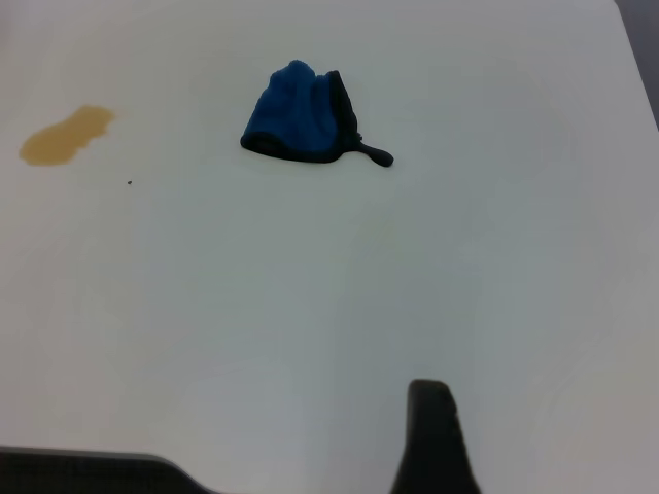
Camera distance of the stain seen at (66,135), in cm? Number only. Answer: 61.7
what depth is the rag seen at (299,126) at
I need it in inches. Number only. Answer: 24.3
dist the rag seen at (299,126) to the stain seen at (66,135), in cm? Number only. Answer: 22.7
